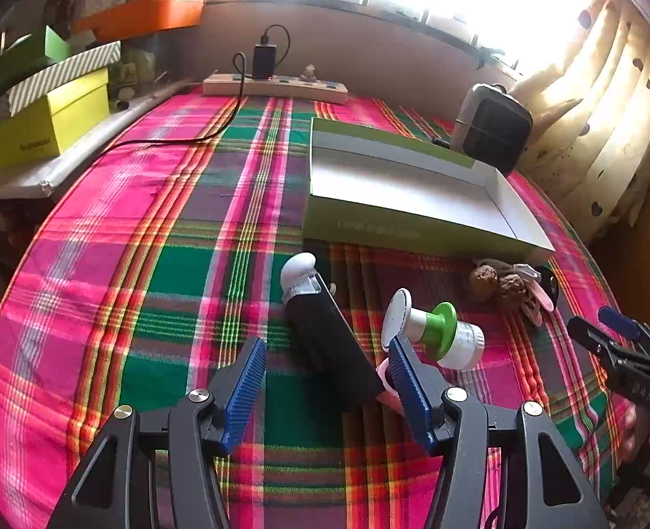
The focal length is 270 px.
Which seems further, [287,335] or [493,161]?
[493,161]

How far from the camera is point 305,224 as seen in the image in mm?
174

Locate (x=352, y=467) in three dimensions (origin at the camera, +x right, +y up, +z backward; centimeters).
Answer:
(1.2, -9.3, -9.9)

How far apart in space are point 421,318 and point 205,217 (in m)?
0.16

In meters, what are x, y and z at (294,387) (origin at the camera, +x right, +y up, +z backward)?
(-0.015, -0.059, -0.121)

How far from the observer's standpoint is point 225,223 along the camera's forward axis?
182 millimetres

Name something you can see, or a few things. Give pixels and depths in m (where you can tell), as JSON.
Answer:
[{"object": "pink plastic clip", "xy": [386, 382]}, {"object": "pink-and-green plaid cloth", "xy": [149, 258], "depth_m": 0.150}, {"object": "white rounded cap", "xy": [299, 267], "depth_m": 0.139}]

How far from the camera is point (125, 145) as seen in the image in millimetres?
233

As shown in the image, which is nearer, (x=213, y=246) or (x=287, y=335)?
(x=287, y=335)

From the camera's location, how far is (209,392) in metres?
0.07

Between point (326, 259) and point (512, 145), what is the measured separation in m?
0.35

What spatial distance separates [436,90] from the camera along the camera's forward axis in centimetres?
51.9

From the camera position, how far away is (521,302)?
16.9cm

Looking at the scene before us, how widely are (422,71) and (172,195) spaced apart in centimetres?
60.6

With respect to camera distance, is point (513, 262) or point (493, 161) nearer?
point (513, 262)

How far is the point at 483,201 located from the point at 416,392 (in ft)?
0.95

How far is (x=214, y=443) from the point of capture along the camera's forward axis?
0.06 metres

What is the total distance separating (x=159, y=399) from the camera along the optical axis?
10.1 cm
